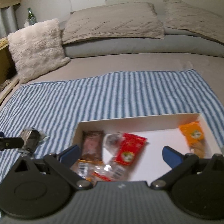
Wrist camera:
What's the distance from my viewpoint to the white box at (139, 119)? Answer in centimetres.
30.3 centimetres
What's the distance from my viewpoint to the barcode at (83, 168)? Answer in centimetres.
23.6 centimetres
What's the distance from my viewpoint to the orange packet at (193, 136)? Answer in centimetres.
25.0 centimetres
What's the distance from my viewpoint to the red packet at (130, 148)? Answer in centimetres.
25.5 centimetres
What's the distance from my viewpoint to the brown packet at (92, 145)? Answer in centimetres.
29.5 centimetres
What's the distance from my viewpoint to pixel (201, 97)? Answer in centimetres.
35.9 centimetres
